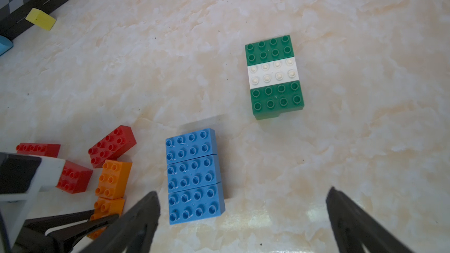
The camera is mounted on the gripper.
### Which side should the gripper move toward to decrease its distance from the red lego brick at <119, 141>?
left

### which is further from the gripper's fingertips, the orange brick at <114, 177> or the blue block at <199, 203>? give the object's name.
the orange brick

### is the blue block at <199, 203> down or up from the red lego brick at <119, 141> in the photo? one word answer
down

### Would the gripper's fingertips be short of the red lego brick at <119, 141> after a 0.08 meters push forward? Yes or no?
yes

